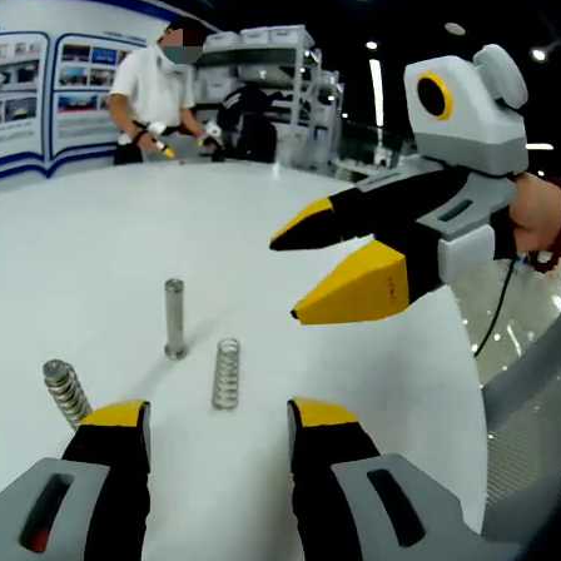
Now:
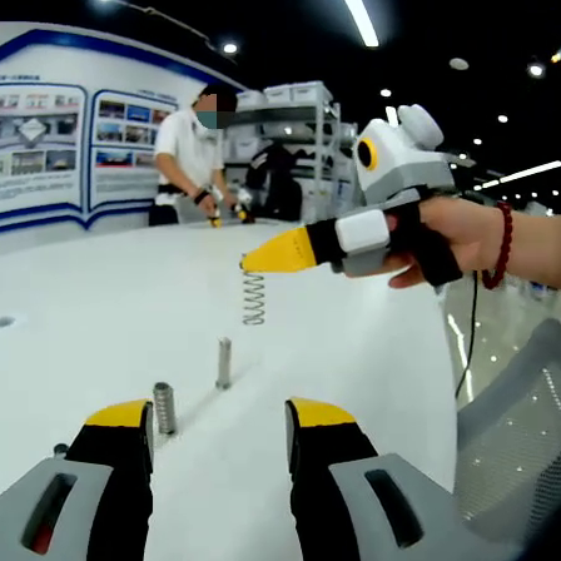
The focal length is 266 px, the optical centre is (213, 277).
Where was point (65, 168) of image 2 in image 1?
[26, 116]
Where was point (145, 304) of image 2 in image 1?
[87, 244]
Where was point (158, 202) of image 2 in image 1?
[121, 142]
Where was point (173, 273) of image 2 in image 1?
[127, 208]
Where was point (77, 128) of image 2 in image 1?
[38, 74]
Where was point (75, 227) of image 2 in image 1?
[36, 176]
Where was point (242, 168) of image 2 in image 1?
[213, 109]
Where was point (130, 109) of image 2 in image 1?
[96, 52]
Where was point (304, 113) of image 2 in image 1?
[283, 56]
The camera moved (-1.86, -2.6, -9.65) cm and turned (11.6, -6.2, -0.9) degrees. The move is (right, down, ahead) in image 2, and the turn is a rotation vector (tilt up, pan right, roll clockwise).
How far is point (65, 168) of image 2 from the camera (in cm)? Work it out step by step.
Same point in image 1: (26, 116)
Lens distortion: too large to triangulate
Estimated depth ≈ 179.5 cm
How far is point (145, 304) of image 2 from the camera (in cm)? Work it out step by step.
Same point in image 1: (87, 244)
Lens distortion: too large to triangulate
Estimated depth ≈ 45.4 cm
